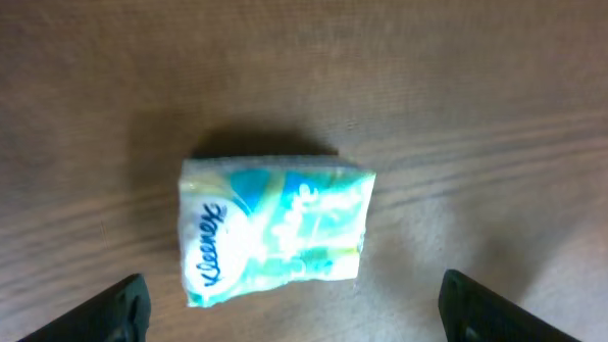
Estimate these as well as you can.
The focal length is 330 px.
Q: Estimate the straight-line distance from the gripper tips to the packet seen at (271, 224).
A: 3.5 cm
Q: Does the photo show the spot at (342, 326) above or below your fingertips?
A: below
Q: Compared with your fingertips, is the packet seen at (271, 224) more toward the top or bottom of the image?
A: top
